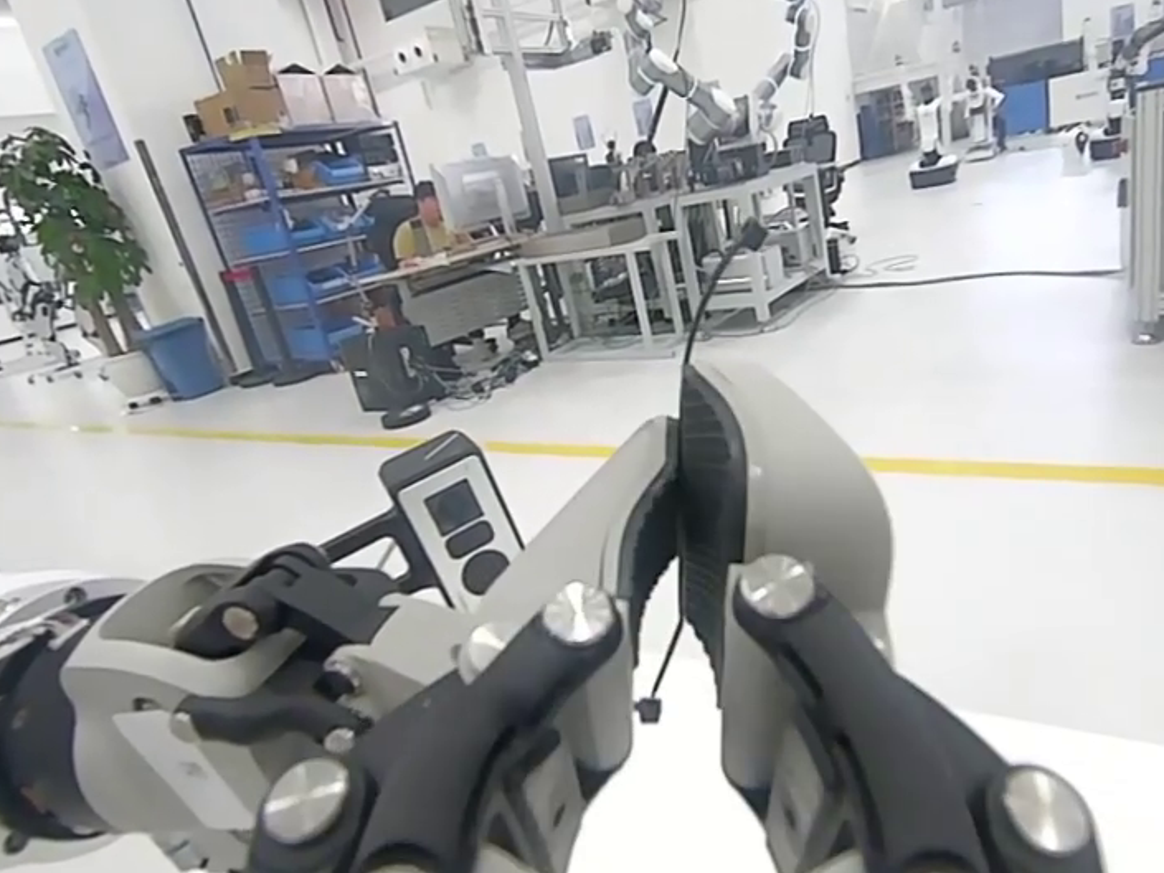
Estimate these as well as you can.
<question>I'm curious how wide the potted plant at (52, 192) is. Reply in plain English.</question>
<answer>The real-world width of the potted plant at (52, 192) is close to 0.51 metres.</answer>
<question>Depth estimate for the potted plant at (52, 192), please. Reply in plain English.</question>
<answer>Along the camera's viewing axis, the potted plant at (52, 192) is 4.07 metres out.</answer>
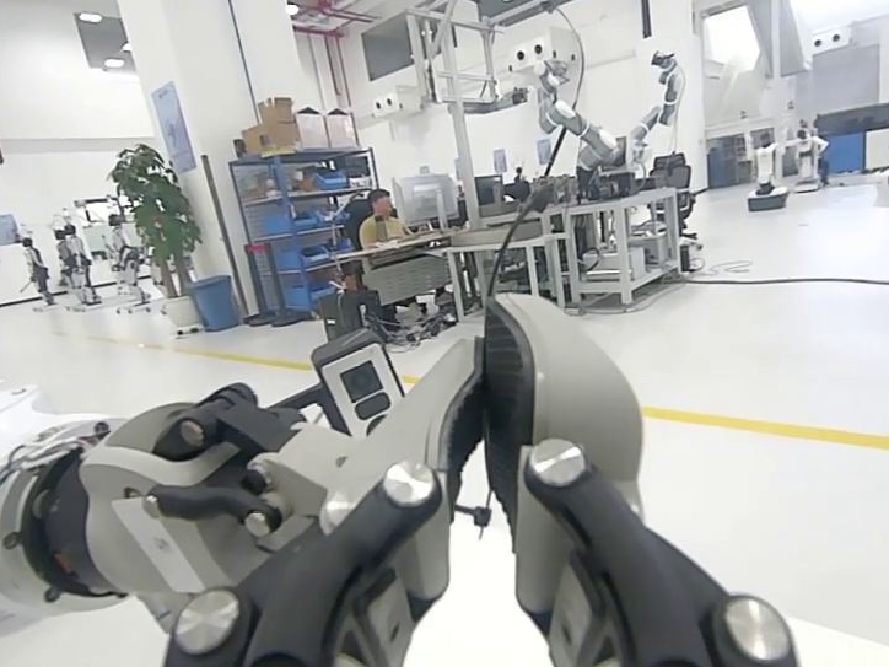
<question>Depth estimate for the potted plant at (154, 195), please. Reply in plain English.</question>
<answer>Along the camera's viewing axis, the potted plant at (154, 195) is 4.57 metres out.</answer>
